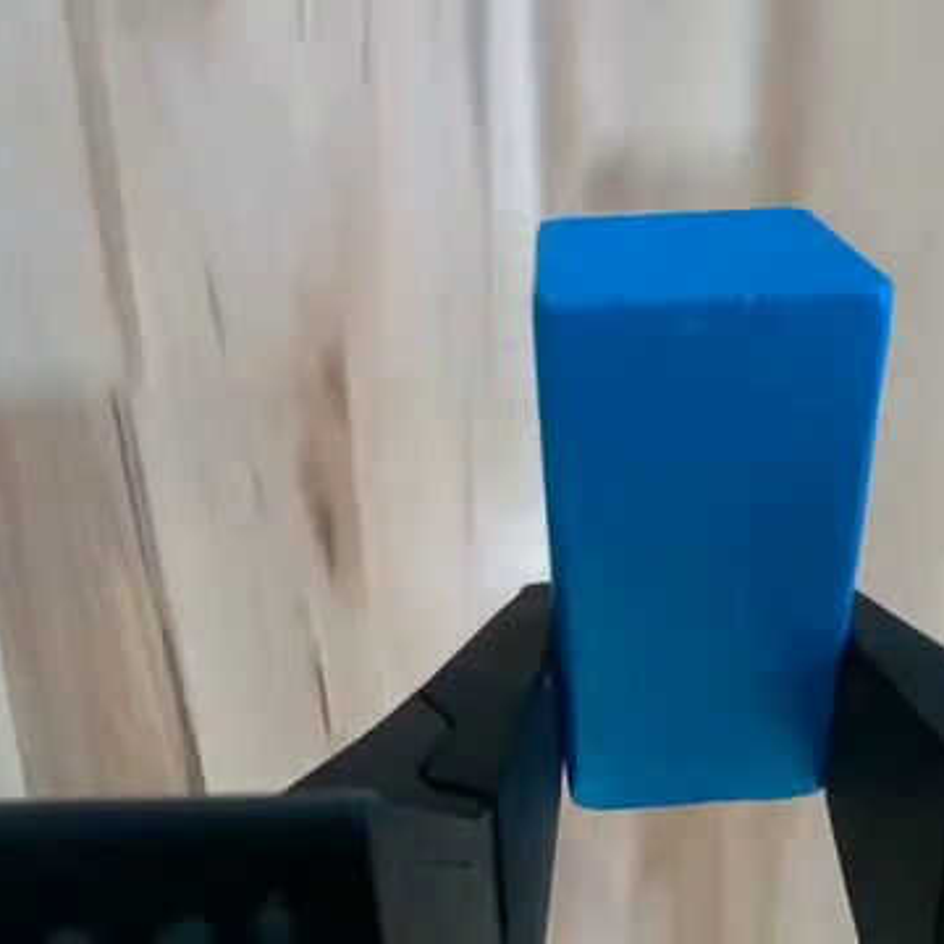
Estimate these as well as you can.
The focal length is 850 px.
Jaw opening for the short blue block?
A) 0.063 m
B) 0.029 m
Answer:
B
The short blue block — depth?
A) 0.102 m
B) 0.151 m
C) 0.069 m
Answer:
C
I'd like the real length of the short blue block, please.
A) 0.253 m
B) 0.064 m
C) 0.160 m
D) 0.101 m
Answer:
B
